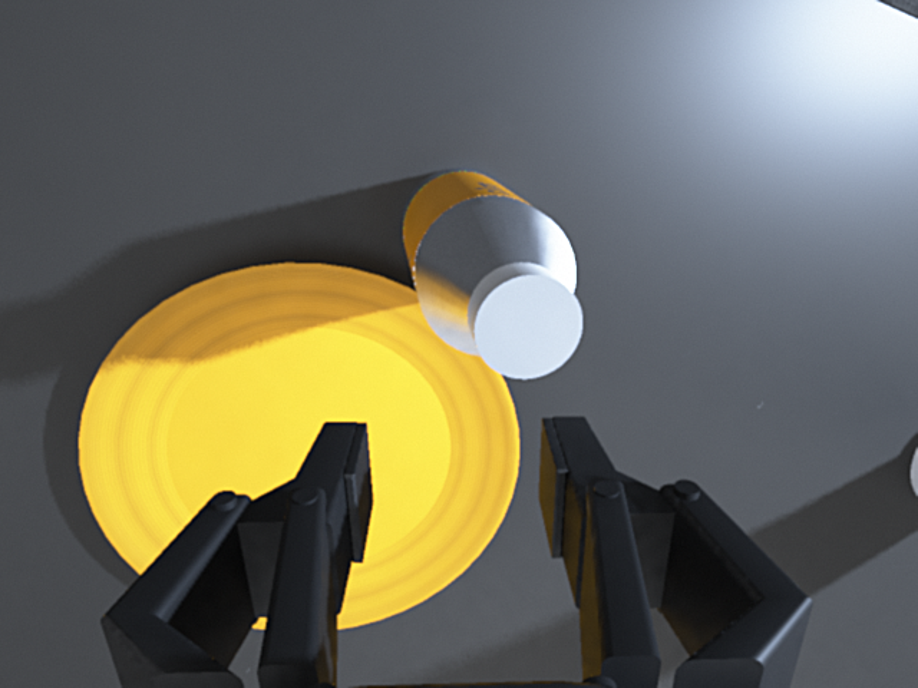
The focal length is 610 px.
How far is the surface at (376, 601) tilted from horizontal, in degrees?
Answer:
23
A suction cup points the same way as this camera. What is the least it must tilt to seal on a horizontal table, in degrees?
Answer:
23
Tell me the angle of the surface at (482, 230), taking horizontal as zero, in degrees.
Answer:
64
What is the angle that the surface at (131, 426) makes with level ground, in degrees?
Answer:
20
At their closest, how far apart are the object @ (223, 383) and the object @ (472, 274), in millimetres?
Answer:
8
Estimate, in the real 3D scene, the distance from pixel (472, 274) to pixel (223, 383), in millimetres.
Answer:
182
